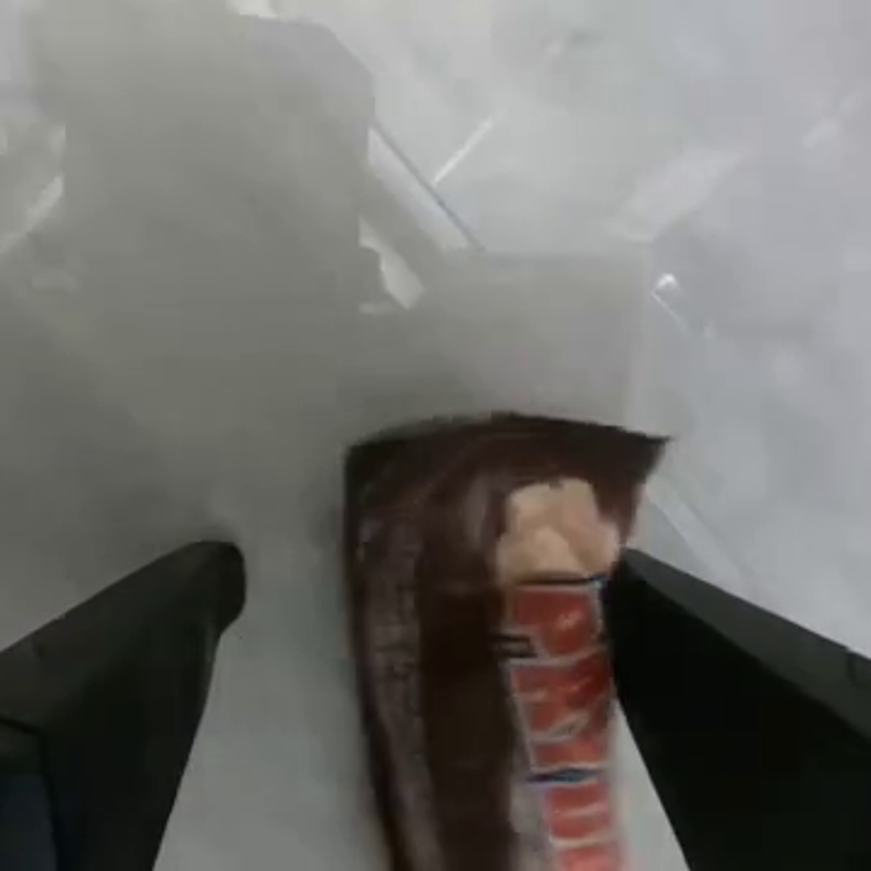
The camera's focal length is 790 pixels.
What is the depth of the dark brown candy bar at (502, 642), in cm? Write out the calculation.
Actual span ≈ 3.2 cm
Edge pixels: (352, 642), (608, 642)
Span in the image = 608 - 352 = 256 px
Distance from the camera = focal length × actual span / span in the image = 790 × 3.2 / 256 = 9.9 cm
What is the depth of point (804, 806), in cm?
6.6
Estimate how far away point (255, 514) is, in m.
0.099
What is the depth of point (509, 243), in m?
0.090
